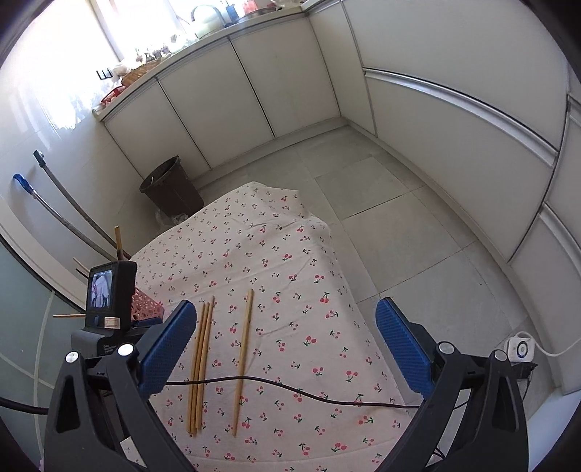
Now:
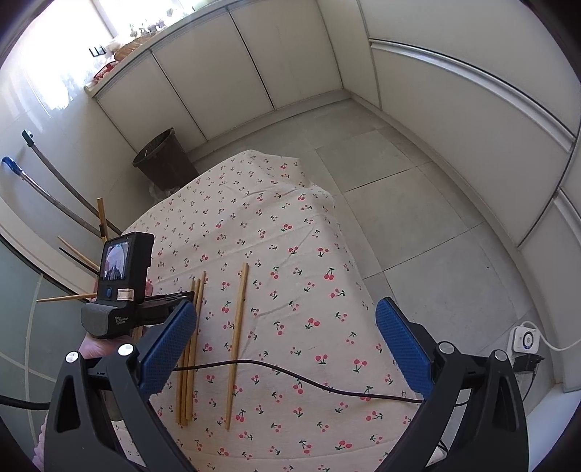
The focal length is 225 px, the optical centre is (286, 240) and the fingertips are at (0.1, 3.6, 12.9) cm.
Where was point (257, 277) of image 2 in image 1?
[261, 301]
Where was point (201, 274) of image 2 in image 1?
[210, 299]
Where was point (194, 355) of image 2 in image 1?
[204, 370]
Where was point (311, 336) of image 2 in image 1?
[308, 351]
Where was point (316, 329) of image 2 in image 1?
[313, 346]
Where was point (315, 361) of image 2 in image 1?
[312, 373]
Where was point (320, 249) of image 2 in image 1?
[316, 276]
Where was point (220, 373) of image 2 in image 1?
[228, 385]
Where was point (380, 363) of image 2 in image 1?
[369, 373]
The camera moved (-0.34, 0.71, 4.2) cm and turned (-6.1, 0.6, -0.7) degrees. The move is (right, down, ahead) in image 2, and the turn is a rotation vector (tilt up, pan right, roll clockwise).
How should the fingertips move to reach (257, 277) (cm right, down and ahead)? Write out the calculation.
Same point in image 1: (261, 301)
Lens distortion: small
Without the rotation = (261, 301) rotated by (6.1, -0.6, 0.7) degrees = (259, 276)
Parallax in x = 259 - 257 = 2 px, too small to triangulate
Depth by eye ≈ 31.2 cm
Right of the camera = (x - centre x) * depth / focal length = (257 - 286) * 31.2 / 225 = -4.0 cm
Down from the camera = (y - centre y) * depth / focal length = (277 - 240) * 31.2 / 225 = 5.1 cm
From the fingertips = (right, down, depth) - fingertips = (-4.0, 5.1, 31.2) - (0.1, 3.6, 12.9) = (-4.1, 1.5, 18.3) cm
Between the fingers? no
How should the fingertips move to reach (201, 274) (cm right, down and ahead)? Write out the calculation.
Same point in image 1: (210, 299)
Lens distortion: small
Without the rotation = (210, 299) rotated by (6.1, -0.6, 0.7) degrees = (208, 273)
Parallax in x = 208 - 201 = 7 px, too small to triangulate
Depth by eye ≈ 35.1 cm
Right of the camera ≈ -14.2 cm
Down from the camera ≈ 5.7 cm
From the fingertips = (right, down, depth) - fingertips = (-14.2, 5.7, 35.1) - (0.1, 3.6, 12.9) = (-14.3, 2.1, 22.2) cm
Between the fingers? no
